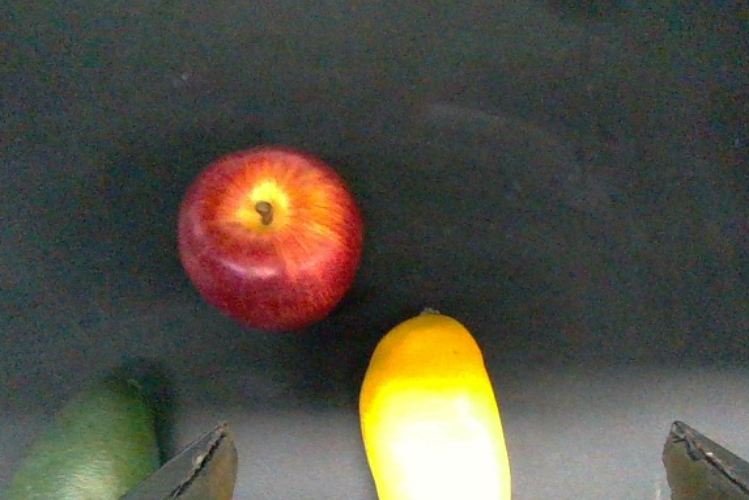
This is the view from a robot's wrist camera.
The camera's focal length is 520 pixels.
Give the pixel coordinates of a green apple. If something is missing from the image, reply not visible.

not visible

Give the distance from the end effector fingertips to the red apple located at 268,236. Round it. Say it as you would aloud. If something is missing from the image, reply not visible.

Six inches.

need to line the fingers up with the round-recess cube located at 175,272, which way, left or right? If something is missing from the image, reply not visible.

not visible

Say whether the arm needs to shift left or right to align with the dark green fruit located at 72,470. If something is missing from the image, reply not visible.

Left.

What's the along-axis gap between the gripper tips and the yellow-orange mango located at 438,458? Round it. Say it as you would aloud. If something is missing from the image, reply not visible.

Three inches.

